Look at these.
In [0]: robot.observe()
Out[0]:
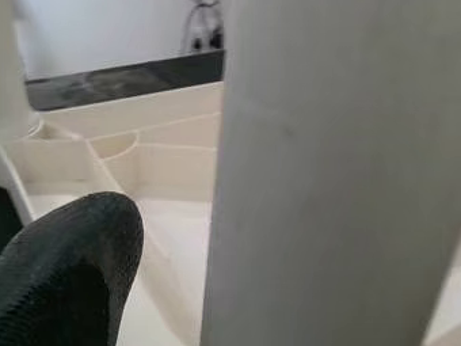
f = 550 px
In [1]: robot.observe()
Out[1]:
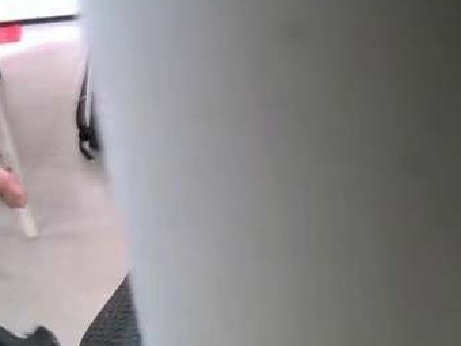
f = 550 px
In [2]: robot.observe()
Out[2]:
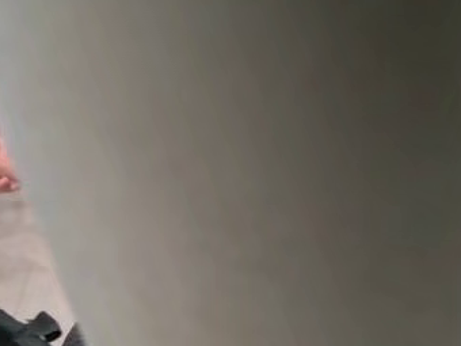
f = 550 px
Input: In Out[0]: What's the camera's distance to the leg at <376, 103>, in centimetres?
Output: The distance between the camera and the leg at <376, 103> comes out to 5.5 centimeters.
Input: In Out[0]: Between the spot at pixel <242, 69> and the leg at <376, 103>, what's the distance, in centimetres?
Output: The distance separating the spot at pixel <242, 69> and the leg at <376, 103> is roughly 1.7 centimeters.
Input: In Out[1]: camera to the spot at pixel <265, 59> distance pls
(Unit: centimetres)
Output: The spot at pixel <265, 59> appears at a camera distance of 4.4 centimeters.
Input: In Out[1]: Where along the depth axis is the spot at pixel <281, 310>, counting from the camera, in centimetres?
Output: The distance from the camera to the spot at pixel <281, 310> is 5.4 centimeters.
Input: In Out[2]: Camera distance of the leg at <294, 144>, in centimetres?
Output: The scene depth at the leg at <294, 144> is 4.3 centimeters.
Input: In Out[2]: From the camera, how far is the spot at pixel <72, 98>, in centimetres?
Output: From the look of it, the spot at pixel <72, 98> is 4.6 centimeters from the camera.
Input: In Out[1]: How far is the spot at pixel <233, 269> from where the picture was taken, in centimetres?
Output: From the look of it, the spot at pixel <233, 269> is 5.3 centimeters from the camera.
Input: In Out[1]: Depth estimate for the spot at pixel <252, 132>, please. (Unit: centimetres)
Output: The depth of the spot at pixel <252, 132> is 4.7 centimeters.
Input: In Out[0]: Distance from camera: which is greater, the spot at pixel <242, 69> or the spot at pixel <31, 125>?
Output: Of the spot at pixel <242, 69> and the spot at pixel <31, 125>, the one farther from the camera is the spot at pixel <31, 125>.
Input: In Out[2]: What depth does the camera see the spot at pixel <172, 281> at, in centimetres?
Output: The camera sees the spot at pixel <172, 281> at a depth of 5.2 centimeters.
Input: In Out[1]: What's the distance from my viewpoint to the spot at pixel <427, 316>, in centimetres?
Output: Relative to the camera, the spot at pixel <427, 316> sits at a depth of 5.2 centimeters.
